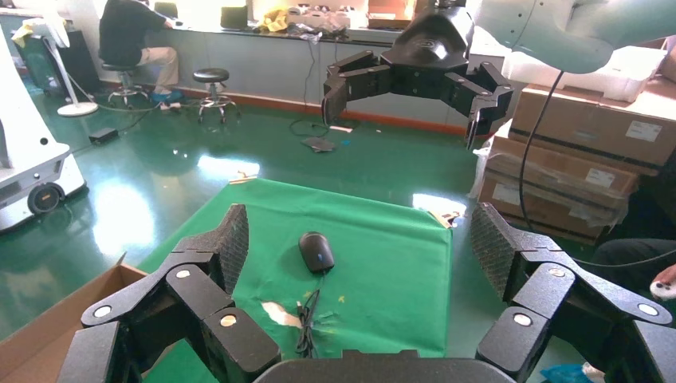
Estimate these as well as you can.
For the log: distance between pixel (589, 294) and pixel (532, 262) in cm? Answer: Roughly 1.7 cm in a straight line.
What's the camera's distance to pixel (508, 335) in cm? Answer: Around 8.0 cm.
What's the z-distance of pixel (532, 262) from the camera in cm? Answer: Estimated at 11.3 cm.
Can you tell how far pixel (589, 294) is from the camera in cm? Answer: The camera is 10.0 cm from pixel (589, 294).
